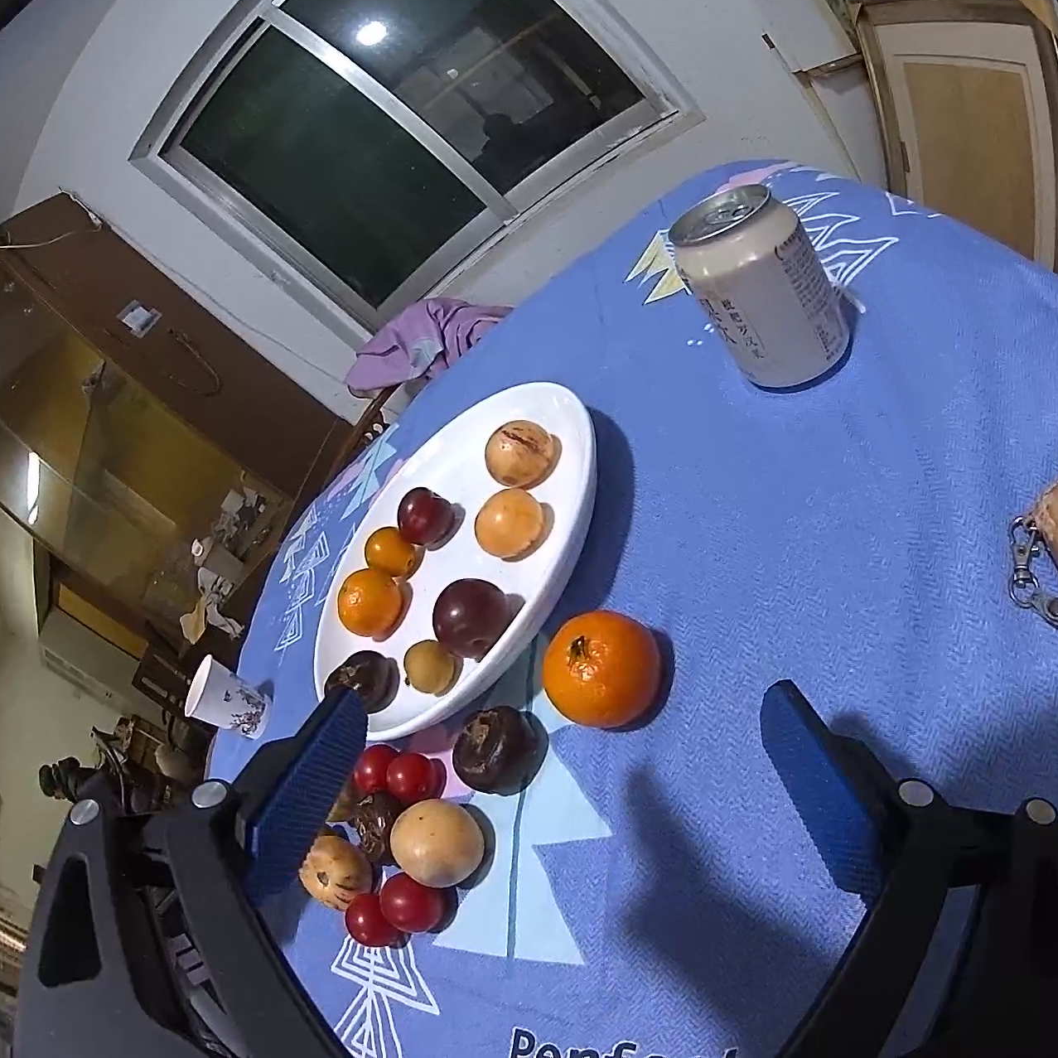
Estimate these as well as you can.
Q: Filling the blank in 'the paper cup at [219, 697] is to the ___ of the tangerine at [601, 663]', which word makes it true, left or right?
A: Left.
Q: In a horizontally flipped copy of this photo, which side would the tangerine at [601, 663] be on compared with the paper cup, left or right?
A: Left.
